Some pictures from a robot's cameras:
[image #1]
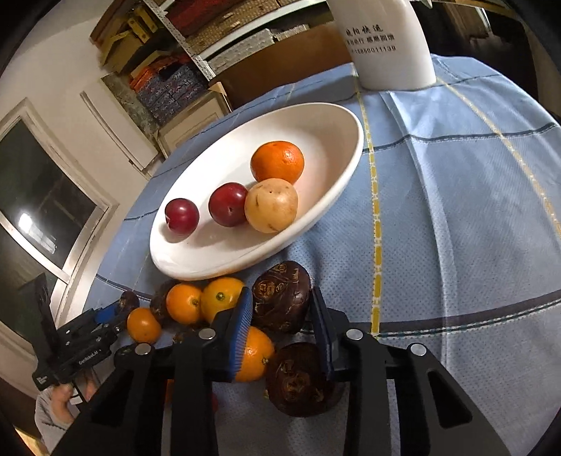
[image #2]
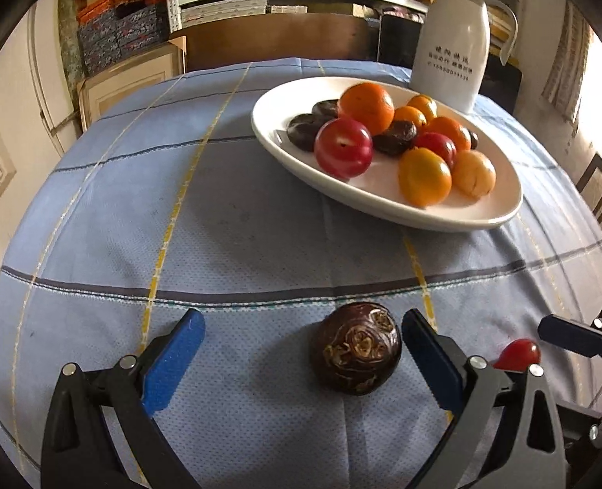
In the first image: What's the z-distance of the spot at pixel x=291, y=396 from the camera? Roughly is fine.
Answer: It's roughly 79 mm from the lens.
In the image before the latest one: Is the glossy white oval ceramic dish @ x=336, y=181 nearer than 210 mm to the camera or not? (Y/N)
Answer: Y
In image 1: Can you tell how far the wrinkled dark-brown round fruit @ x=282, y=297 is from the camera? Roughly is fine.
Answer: About 113 mm.
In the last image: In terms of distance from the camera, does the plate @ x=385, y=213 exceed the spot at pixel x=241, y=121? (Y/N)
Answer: N
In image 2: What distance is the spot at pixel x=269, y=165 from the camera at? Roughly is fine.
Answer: I'd estimate 191 mm.
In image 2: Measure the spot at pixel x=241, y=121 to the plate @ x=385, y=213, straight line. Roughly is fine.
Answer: 206 mm or so.
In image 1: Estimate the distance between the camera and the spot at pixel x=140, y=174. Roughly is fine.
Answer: I'd estimate 1266 mm.
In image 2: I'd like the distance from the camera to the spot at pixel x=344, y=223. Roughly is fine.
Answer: Roughly 154 mm.
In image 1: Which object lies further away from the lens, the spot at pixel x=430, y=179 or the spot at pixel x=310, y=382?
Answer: The spot at pixel x=430, y=179, it's more distant.
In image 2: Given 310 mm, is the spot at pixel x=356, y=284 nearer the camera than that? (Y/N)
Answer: Y
